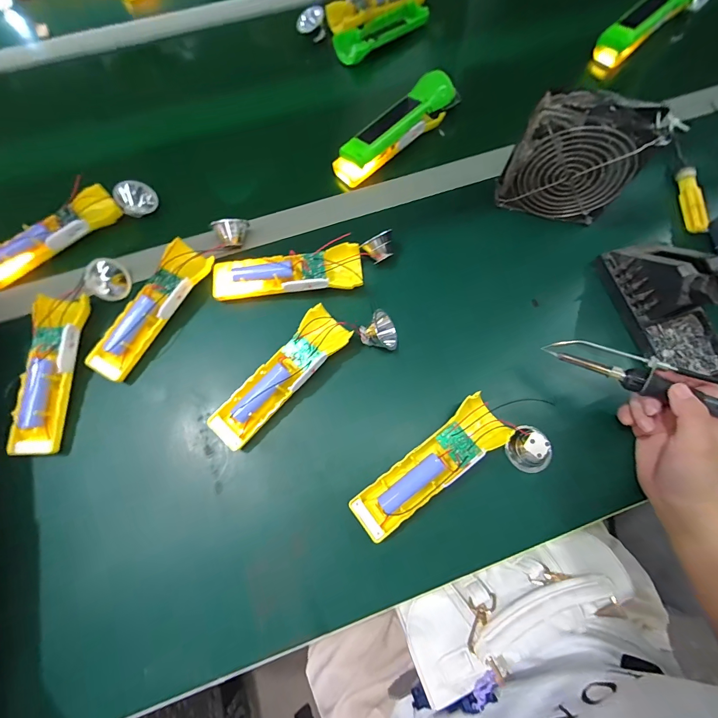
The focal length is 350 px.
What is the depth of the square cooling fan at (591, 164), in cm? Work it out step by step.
Opposite edges: (495, 202), (687, 126)
Real span ≈ 22.4 cm
Apparent span = √((687 − 495)² + (202 − 126)²) = 206 px
Distance from the camera = focal length × real span / apparent span = 350 × 22.4 / 206 = 38.1 cm
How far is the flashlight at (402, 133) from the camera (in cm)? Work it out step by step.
Opposite edges: (338, 180), (452, 82)
Real span ≈ 19.3 cm
Apparent span = √((452 − 338)² + (180 − 82)²) = 150 px
Distance from the camera = focal length × real span / apparent span = 350 × 19.3 / 150 = 45.0 cm
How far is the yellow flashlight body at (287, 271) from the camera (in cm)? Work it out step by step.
Opposite edges: (212, 285), (361, 264)
Real span ≈ 16.7 cm
Apparent span = √((361 − 212)² + (285 − 264)²) = 150 px
Distance from the camera = focal length × real span / apparent span = 350 × 16.7 / 150 = 39.0 cm
